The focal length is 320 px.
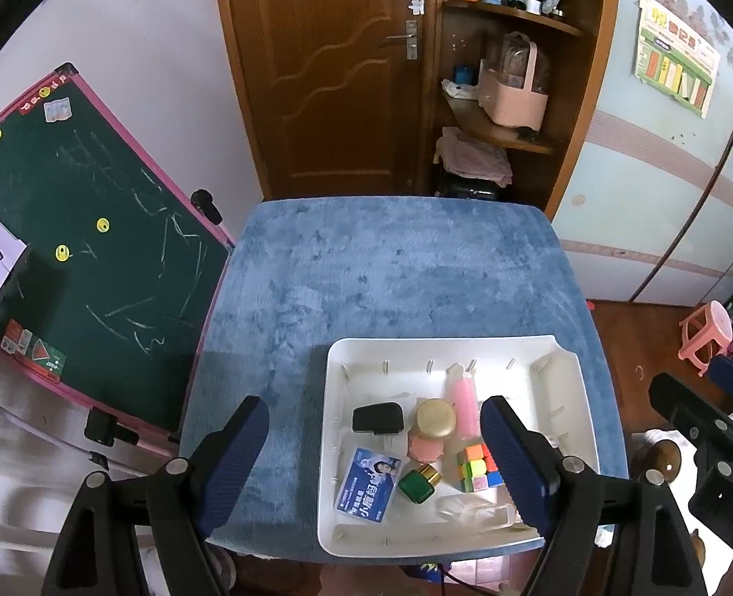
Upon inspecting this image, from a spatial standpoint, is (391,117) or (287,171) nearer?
(391,117)

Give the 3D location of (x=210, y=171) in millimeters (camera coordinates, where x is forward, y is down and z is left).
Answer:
(1094, -512, 623)

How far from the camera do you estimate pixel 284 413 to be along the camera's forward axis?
0.395m

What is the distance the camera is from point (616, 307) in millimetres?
1240

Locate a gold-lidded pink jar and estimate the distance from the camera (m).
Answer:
[434,419], 0.352 m

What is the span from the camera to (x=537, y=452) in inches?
2.92

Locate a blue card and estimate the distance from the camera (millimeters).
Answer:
(369, 486), 302 millimeters

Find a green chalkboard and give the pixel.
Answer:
[86, 249]

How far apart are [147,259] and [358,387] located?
1.570ft

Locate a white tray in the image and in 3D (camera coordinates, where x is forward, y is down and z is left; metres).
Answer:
(442, 346), at (0.366, 0.056, -0.091)

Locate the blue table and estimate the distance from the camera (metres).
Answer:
(396,259), 0.550 metres

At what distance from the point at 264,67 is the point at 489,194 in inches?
43.90

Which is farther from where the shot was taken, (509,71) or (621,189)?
(621,189)

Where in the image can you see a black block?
(378, 418)

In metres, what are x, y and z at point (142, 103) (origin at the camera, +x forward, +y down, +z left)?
(0.621, -0.581, 0.653)

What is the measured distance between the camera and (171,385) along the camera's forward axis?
0.523 m

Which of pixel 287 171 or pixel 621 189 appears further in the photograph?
pixel 287 171

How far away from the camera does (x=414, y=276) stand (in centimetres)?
52.5

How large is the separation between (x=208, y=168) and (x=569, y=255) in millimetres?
1457

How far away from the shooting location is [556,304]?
18.86 inches

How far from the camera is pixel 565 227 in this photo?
95.1 centimetres

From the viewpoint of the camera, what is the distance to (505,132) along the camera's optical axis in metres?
0.826

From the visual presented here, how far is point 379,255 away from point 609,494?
0.518 m
